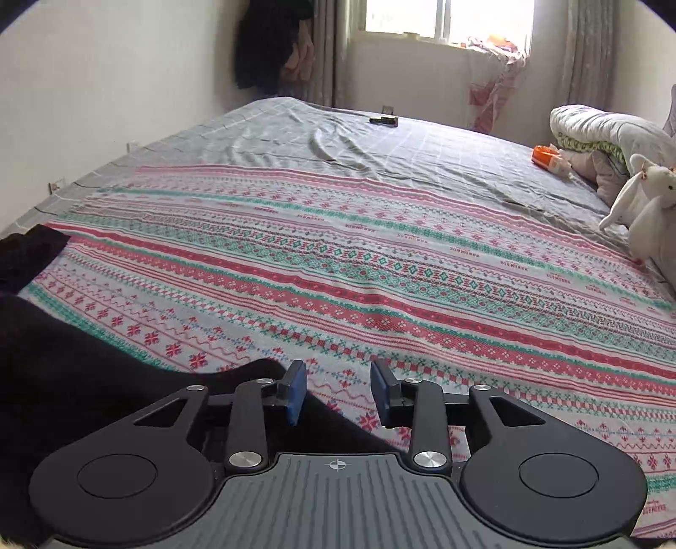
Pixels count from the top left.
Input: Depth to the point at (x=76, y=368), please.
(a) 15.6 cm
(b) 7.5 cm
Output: (a) 15.6 cm
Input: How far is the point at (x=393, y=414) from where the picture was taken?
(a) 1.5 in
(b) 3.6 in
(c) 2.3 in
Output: (b) 3.6 in
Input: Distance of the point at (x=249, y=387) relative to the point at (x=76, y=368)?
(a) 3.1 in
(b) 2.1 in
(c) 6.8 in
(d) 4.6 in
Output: (c) 6.8 in
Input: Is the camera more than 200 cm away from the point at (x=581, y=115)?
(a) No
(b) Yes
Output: (a) No
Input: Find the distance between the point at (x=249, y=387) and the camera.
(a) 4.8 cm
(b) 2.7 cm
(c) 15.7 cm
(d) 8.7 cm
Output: (d) 8.7 cm
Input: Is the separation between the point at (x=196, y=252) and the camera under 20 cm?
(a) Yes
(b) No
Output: (b) No
